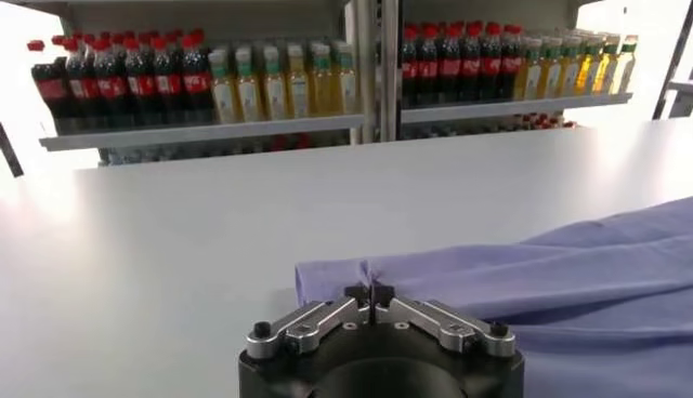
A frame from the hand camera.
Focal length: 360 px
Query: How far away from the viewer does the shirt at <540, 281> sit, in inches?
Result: around 10.6 inches
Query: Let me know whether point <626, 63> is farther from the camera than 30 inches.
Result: yes
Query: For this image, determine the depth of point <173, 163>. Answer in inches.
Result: around 20.6 inches
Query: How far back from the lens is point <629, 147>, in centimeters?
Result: around 54.3 centimeters
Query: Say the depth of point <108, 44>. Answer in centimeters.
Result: around 93.9 centimeters
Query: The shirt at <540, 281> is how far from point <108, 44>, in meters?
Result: around 1.134 meters
